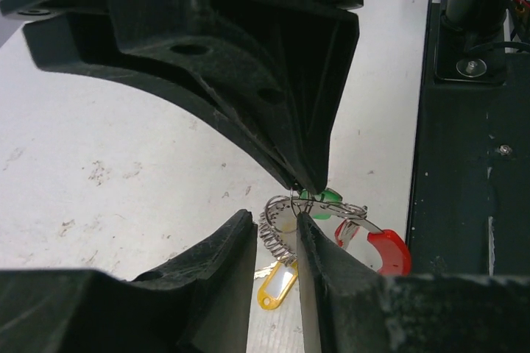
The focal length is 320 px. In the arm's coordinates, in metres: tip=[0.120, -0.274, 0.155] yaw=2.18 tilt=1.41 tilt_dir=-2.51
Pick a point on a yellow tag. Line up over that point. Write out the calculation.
Yellow tag: at (278, 283)
Where the gripper would land: (273, 216)
Offset right in the image ≈ -0.025 m
Offset up in the image ≈ 0.002 m
Image right, in the arm's axes = (cos(yaw), sin(yaw)) = (cos(2.18), sin(2.18)) = (-0.572, 0.820)
Image up, in the arm's axes = (-sin(yaw), cos(yaw)) = (-0.820, -0.572)
Move = offset right * image right + offset up * image up = -0.025 * (-0.572, 0.820) + 0.002 * (-0.820, -0.572) = (0.013, -0.022) m
Target = tip + move = (0.120, -0.274) + (0.013, -0.022) = (0.133, -0.296) m
Length of the move = sqrt(0.013^2 + (-0.022)^2) = 0.026 m
Lined up before the move (within 0.02 m)? 0.026 >= 0.02, so no
